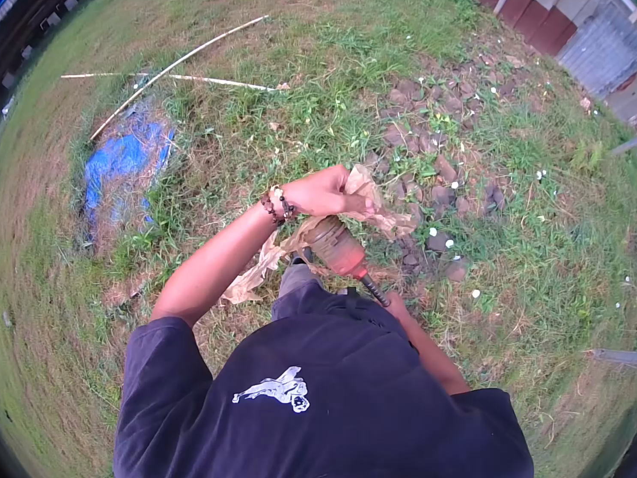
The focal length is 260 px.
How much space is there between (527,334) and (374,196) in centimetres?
156.2

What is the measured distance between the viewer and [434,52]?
1.570 meters

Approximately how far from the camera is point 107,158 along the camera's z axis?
4.444ft

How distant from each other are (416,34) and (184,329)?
2.325 m

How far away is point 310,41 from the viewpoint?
1.520 metres

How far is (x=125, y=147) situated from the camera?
4.540 ft

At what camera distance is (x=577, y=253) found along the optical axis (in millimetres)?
1218

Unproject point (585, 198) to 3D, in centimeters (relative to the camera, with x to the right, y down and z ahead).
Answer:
(212.2, -29.0, 125.4)

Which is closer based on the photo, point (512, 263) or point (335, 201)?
point (335, 201)

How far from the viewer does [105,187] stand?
4.516 feet

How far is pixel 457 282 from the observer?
4.431 feet

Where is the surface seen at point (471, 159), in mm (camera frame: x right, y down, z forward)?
(1018, -527, 1484)

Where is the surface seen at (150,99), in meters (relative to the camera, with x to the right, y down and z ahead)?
(-1.259, -0.993, 1.435)

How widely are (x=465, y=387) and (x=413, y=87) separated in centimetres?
183.9

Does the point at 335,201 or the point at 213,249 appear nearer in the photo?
the point at 213,249

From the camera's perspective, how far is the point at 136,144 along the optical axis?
1.397 metres

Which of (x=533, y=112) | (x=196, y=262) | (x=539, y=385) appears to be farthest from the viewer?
(x=533, y=112)

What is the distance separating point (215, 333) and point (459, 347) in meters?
1.349

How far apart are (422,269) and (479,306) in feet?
1.411

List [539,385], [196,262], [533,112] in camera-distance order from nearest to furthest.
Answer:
[196,262] → [539,385] → [533,112]

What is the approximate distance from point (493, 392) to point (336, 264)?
34.3 cm

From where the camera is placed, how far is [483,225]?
1349 millimetres
